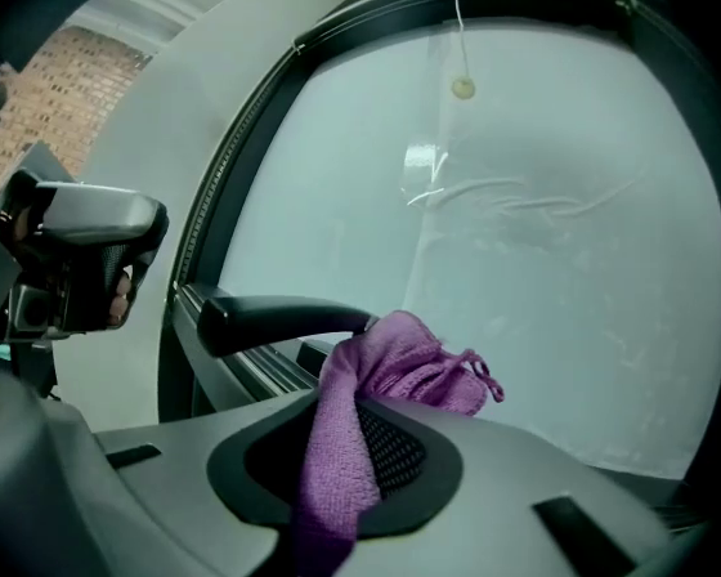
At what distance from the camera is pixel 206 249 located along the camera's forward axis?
12.90 inches

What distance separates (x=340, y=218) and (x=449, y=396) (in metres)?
0.21

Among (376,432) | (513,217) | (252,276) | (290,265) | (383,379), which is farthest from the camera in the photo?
(252,276)

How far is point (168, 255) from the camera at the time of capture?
12.69 inches

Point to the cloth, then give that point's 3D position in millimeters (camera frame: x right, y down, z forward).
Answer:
(403,362), at (26, 43, 109)

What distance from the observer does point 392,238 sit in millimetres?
191

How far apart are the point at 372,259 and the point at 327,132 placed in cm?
26.2

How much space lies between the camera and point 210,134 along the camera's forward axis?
12.96 inches

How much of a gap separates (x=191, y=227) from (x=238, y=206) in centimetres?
11.1

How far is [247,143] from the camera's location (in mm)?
341

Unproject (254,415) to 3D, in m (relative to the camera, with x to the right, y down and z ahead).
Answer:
(-0.044, 0.053, 0.066)

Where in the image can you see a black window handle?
[289, 316]

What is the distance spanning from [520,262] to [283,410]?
189 mm

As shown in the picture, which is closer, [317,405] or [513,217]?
[317,405]

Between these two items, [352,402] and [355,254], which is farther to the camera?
[355,254]

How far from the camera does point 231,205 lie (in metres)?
0.35

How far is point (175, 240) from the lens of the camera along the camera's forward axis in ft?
1.08

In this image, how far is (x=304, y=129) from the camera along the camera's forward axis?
32.1cm

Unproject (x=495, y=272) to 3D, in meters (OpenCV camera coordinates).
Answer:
(0.109, -0.014, 0.142)
